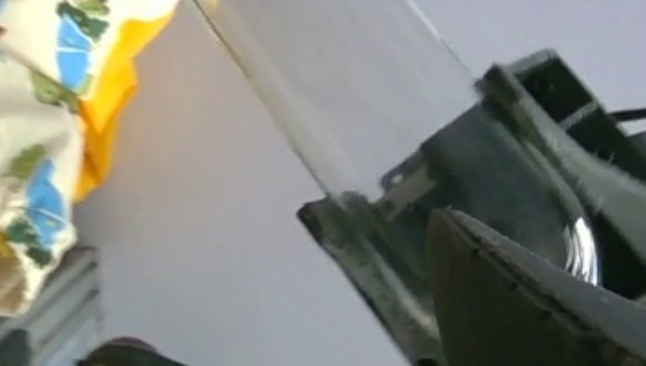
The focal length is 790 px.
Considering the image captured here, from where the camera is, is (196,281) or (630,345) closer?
(630,345)

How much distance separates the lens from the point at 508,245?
124mm

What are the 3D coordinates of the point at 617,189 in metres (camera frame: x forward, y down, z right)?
(0.246, 0.001, 0.085)

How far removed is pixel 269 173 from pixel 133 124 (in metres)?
0.151

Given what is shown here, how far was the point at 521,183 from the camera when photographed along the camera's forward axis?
220 millimetres

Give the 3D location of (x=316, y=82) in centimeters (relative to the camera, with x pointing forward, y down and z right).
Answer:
(21.9, -2.8, -0.2)

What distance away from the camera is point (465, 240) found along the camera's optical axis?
131mm

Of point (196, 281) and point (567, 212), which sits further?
point (196, 281)

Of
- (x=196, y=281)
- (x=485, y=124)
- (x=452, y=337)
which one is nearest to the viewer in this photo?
(x=452, y=337)

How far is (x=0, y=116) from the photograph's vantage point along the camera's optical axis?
1.486 ft

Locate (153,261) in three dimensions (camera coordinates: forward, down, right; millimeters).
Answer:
(826, 84, -181)

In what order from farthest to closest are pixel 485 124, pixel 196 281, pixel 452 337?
pixel 196 281
pixel 485 124
pixel 452 337

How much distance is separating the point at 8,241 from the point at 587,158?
32.9 cm

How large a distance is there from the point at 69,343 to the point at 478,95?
0.623m

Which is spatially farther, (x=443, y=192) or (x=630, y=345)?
(x=443, y=192)

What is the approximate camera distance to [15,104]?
470mm

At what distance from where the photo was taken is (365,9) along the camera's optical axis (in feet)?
0.723

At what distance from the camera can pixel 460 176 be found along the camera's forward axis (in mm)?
218

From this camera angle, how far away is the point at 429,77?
219mm

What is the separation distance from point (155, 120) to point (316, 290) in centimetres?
24.2

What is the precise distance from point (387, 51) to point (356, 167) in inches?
1.31

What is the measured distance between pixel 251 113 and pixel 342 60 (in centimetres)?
58.5

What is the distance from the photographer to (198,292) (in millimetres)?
831
